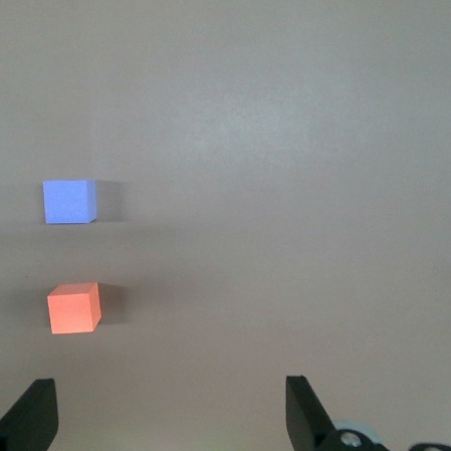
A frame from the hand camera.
Query: Would the small light sky-blue matte cube at x=68, y=200 come within reach after the fingertips travel 30 centimeters straight toward it? Answer yes or no.
Result: No.
Query: In the camera image, is the orange block at x=72, y=303 up or down from the small light sky-blue matte cube at x=68, y=200?
Result: Down.
Query: To come in line with the gripper, should the orange block at x=72, y=303 be moved right or left in this photo?
Result: Right.
